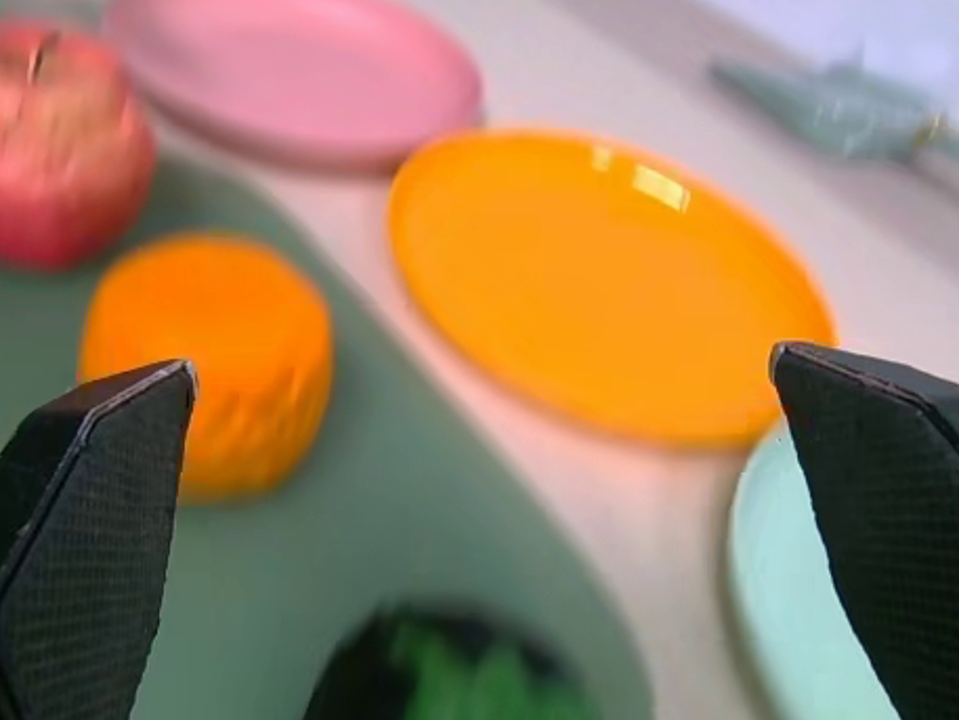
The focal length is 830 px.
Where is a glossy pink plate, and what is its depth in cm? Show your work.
Pixel: (292, 66)
Opposite edges: (105, 20), (480, 114)
Size in the image = sqrt((480 - 105)^2 + (114 - 20)^2) = 387 px
Physical size ≈ 19.4 cm
Depth = focal length * physical size / size in the image = 830 * 19.4 / 387 = 41.6 cm
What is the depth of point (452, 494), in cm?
26.2
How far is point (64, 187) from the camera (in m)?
0.257
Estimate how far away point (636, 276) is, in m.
0.372
